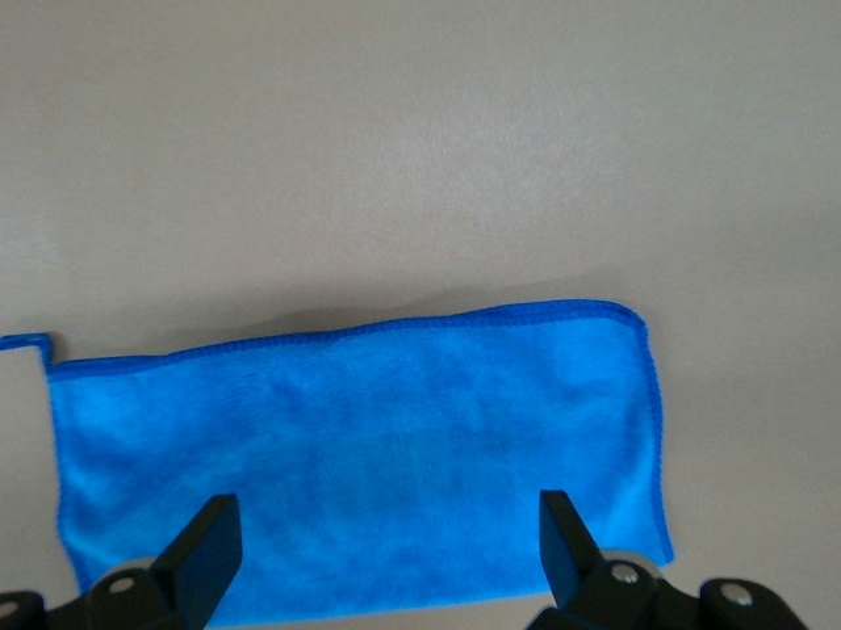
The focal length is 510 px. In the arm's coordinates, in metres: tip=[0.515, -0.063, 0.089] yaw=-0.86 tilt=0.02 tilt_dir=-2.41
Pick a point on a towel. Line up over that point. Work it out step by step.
Towel: pixel (386, 452)
Where the gripper would land: (399, 419)
Error right in the picture ≈ -0.007 m
Error up in the picture ≈ -0.017 m
Picture right, in the arm's axes = (cos(yaw), sin(yaw)) = (cos(-0.86), sin(-0.86)) = (0.652, -0.758)
Picture up, in the arm's axes = (-sin(yaw), cos(yaw)) = (0.758, 0.652)
Move = error right * picture right + error up * picture up = -0.007 * (0.652, -0.758) + (-0.017) * (0.758, 0.652) = (-0.017, -0.006) m
Target = tip + move = (0.515, -0.063) + (-0.017, -0.006) = (0.498, -0.069) m
Length of the move = sqrt((-0.017)^2 + (-0.006)^2) = 0.018 m
Lined up before the move (within 0.02 m)? 0.018 < 0.02, so yes
